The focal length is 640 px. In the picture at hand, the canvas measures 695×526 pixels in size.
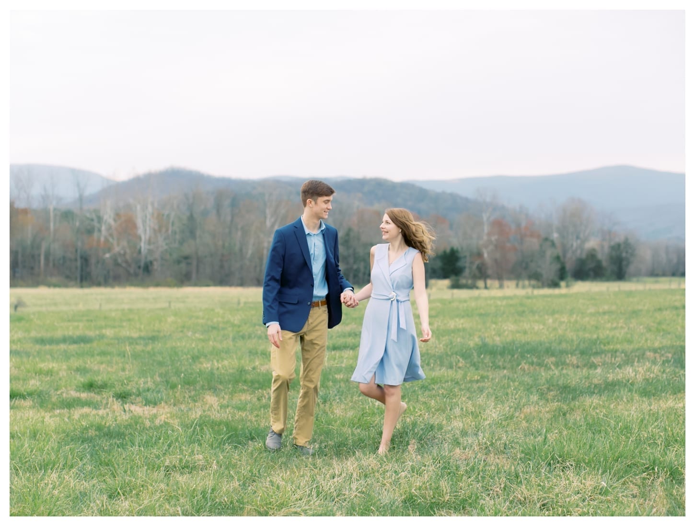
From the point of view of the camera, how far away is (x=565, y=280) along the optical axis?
7644 cm

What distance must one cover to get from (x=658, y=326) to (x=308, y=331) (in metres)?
14.7

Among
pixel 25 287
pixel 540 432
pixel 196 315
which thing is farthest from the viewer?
pixel 25 287

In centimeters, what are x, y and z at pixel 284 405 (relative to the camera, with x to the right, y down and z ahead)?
(-66, 148, 671)

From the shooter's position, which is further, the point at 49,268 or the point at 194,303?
the point at 49,268

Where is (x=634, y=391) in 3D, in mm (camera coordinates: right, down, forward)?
(4144, 1852, 9289)

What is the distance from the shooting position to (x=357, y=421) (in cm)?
748

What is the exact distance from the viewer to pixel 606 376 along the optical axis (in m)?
10.5

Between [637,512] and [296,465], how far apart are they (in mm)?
2915

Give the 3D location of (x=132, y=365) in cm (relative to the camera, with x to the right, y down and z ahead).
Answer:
(-417, 198, 1247)

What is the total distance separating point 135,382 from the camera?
10.6 m

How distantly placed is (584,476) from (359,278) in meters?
65.8

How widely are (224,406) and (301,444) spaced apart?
2416 mm

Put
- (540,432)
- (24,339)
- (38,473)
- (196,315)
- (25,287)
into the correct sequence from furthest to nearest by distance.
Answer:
(25,287), (196,315), (24,339), (540,432), (38,473)

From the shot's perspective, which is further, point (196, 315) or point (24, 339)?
point (196, 315)

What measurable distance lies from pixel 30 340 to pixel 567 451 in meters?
15.1

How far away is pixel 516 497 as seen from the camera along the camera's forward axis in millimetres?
5133

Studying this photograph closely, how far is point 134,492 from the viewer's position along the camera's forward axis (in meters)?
5.22

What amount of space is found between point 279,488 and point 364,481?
71cm

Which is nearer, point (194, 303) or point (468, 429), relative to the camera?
point (468, 429)

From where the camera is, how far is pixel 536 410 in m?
8.18

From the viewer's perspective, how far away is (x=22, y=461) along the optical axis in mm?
6156

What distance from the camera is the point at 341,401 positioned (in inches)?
347
